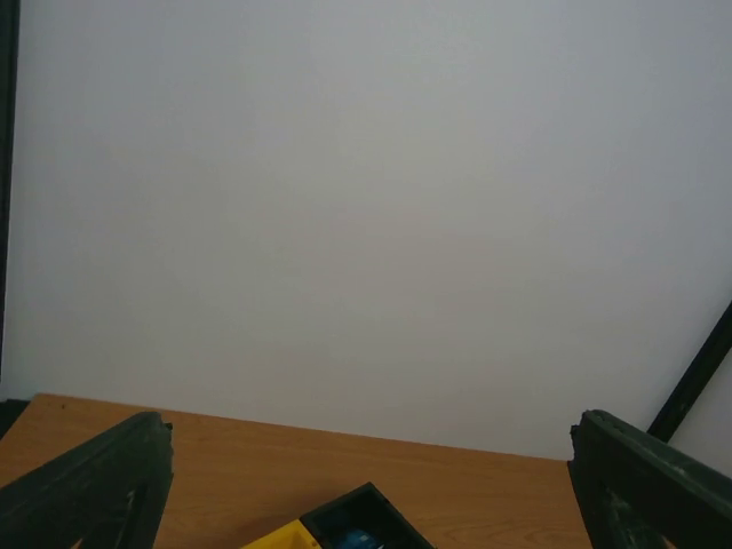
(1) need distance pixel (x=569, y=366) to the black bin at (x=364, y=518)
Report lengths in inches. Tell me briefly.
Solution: approx 18.9 in
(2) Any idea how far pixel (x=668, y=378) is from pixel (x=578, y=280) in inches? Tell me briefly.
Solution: 13.7 in or so.
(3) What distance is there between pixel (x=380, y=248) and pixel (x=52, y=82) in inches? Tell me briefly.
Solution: ~18.1 in
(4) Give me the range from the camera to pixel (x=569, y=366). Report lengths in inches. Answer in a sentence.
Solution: It's roughly 32.8 in from the lens.
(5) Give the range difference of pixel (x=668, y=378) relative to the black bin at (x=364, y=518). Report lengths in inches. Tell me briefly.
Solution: 12.3 in farther.
